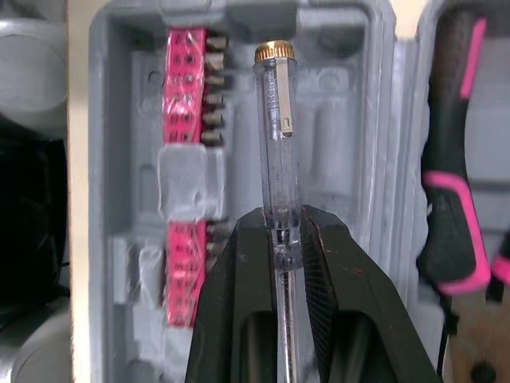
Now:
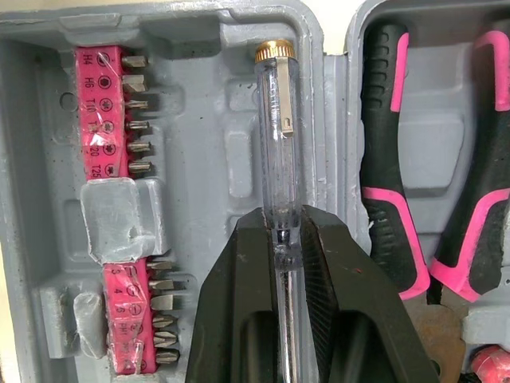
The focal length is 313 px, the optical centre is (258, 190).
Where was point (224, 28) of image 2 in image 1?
[301, 12]
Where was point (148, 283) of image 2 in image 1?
[206, 245]
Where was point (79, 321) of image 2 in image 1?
[142, 271]
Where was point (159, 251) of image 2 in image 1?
[219, 216]
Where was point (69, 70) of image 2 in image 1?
[160, 52]
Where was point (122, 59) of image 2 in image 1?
[206, 40]
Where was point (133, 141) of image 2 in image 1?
[207, 114]
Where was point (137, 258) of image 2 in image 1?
[199, 220]
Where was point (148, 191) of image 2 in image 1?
[216, 159]
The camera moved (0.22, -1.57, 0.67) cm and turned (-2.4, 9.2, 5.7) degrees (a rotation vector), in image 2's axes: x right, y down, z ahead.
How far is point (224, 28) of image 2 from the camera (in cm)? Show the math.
In image 1: (301, 12)
Lens distortion: small
Corrected for the turn = (301, 12) rotated by (2.4, -9.2, -5.7) degrees = (232, -6)
Shift in y = -6 - 28 = -34 px
Pixels from centre = -6 - 190 = -196 px
Depth = (focal length × move down - pixels from centre × move ahead) / shift = (313 × (-1.57) - (-196) × 0.67) / (-34) = (-491.41 - (-131.32)) / (-34) = -360.09 / (-34) = 10.6 cm
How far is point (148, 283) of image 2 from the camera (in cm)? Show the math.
In image 1: (206, 245)
Lens distortion: small
Corrected for the turn = (206, 245) rotated by (2.4, -9.2, -5.7) degrees = (158, 241)
Shift in y = 241 - 283 = -42 px
Pixels from centre = 241 - 190 = 51 px
Depth = (focal length × move down - pixels from centre × move ahead) / shift = (313 × (-1.57) - 51 × 0.67) / (-42) = (-491.41 - 34.17) / (-42) = -525.58 / (-42) = 12.5 cm
